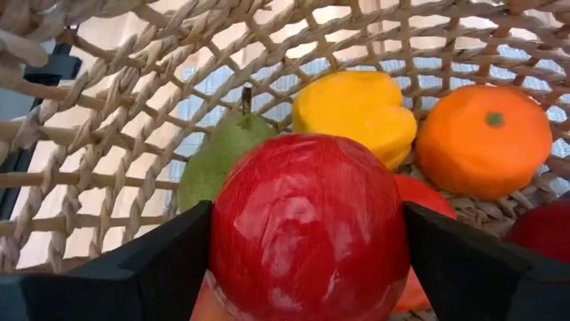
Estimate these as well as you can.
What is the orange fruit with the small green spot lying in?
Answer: A woven basket.
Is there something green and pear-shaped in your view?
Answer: Yes, there is.
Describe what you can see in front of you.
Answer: A shiny round red object is held between two dark gripper fingers, close to the camera. Behind it is an open-weave basket holding a green pear, a lumpy yellow item, an orange fruit and some other red items. Light-coloured surfaces show through the gaps in the weave.
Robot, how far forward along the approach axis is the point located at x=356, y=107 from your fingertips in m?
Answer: Around 0.079 meters to go.
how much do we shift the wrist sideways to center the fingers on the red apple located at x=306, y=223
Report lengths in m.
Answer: It's 0.004 meters left.
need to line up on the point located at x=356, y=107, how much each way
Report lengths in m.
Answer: Just 0.034 meters right and 0.026 meters up.
